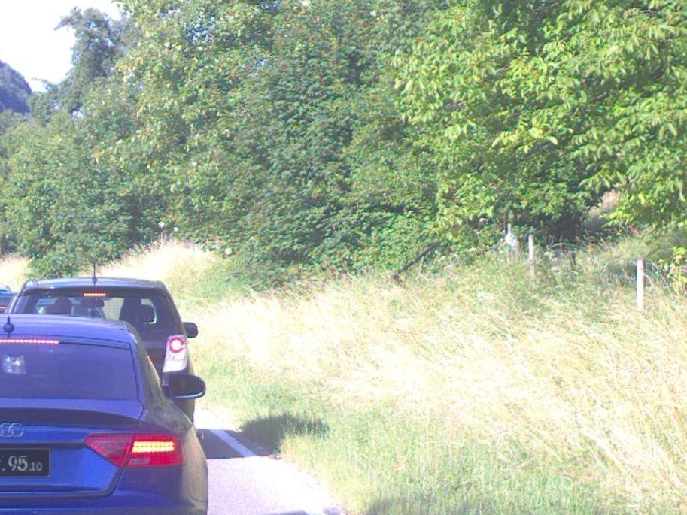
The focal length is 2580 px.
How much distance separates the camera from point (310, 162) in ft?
178

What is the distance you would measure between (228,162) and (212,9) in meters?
3.81

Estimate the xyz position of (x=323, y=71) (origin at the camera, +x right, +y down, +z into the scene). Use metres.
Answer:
(-0.43, -3.89, 54.27)

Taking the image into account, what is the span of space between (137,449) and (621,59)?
18517mm

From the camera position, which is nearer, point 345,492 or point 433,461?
point 345,492

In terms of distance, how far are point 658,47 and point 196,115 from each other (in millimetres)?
38397

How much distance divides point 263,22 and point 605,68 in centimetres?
3258

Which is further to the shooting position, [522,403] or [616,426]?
[522,403]

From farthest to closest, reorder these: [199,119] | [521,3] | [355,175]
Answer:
[199,119] > [355,175] > [521,3]

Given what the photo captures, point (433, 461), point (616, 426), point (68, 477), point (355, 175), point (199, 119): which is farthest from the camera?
point (199, 119)

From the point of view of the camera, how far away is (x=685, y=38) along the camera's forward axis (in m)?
26.6

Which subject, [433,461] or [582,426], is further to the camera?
[433,461]

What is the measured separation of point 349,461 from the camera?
20931 mm

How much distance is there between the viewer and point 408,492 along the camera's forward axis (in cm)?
1802

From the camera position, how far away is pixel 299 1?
2590 inches

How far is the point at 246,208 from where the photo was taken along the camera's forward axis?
63915 millimetres

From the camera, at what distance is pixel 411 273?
45.9m

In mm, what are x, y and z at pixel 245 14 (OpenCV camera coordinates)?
(-2268, -5611, 59981)

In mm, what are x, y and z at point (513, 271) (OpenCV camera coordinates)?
(2563, 208, 39144)

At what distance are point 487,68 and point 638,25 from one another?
2736 millimetres

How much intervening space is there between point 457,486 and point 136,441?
24.4 ft

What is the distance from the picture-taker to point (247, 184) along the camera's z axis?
2455 inches

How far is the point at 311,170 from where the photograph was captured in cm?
5407
